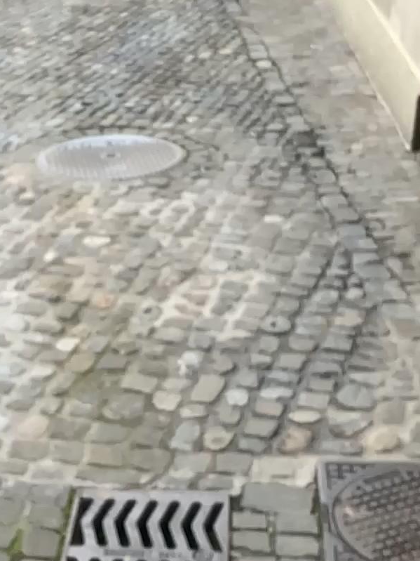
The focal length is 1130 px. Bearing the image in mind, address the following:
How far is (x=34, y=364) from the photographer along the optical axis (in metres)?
3.41

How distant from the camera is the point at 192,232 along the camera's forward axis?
432cm

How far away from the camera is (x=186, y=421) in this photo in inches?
124

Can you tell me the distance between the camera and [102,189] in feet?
15.3

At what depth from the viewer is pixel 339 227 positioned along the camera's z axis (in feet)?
14.4

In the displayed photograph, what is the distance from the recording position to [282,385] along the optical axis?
11.0 ft

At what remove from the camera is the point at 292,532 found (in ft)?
8.80

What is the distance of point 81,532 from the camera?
8.78ft

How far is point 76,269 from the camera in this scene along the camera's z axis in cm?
401
